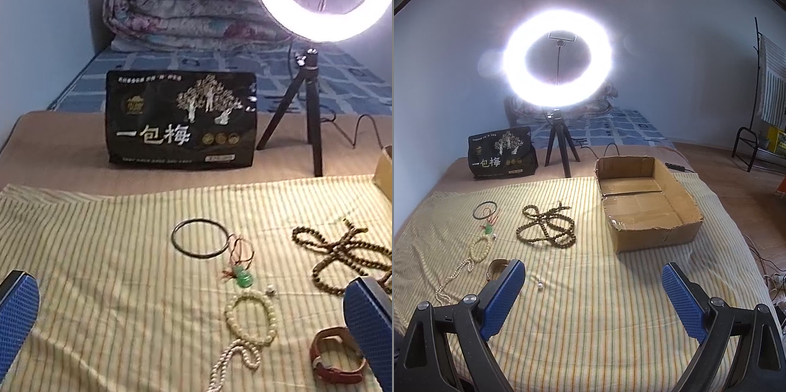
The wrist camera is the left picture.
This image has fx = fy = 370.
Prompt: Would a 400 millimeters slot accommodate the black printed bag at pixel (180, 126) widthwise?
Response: Yes

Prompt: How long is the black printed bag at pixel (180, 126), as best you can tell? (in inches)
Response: Approx. 9.3 inches

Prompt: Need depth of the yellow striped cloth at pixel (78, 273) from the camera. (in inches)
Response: Approx. 15.5 inches

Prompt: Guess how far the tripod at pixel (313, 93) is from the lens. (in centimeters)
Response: Approx. 55.5 centimeters

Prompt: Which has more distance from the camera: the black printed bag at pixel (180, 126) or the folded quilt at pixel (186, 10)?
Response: The folded quilt

